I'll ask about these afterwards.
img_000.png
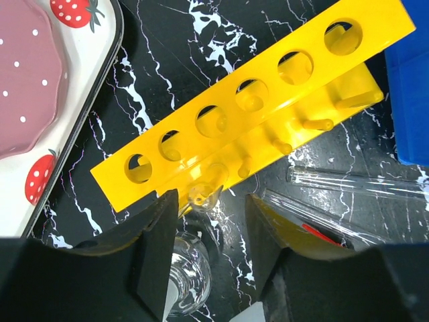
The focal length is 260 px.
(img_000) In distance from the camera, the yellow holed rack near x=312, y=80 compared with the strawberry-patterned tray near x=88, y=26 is closer.
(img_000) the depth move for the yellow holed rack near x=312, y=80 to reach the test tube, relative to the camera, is farther
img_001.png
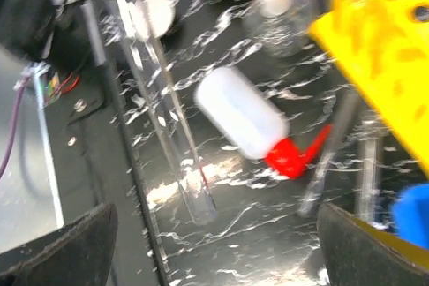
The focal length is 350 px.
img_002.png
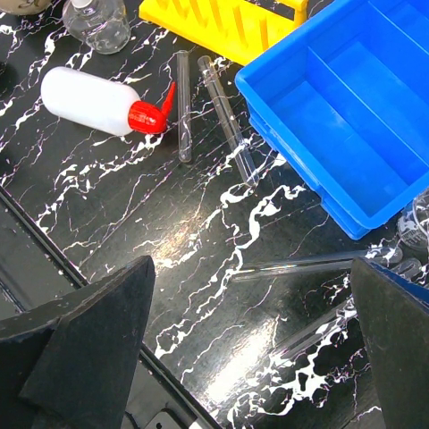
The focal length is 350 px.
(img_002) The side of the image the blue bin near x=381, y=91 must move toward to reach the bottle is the left.
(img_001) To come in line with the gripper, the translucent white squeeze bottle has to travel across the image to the left.
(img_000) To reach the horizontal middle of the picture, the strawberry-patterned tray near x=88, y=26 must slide right.
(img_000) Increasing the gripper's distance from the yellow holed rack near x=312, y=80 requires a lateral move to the left.
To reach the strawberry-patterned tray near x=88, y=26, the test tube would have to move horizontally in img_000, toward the left.
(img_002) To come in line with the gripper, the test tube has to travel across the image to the right.
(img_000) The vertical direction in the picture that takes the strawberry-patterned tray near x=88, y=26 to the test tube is down.
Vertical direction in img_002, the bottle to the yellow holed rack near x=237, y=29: up.
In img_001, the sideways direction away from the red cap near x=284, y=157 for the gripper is left.
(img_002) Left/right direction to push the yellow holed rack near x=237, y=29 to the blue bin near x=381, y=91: right.
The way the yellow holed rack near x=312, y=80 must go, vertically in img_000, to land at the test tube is down.
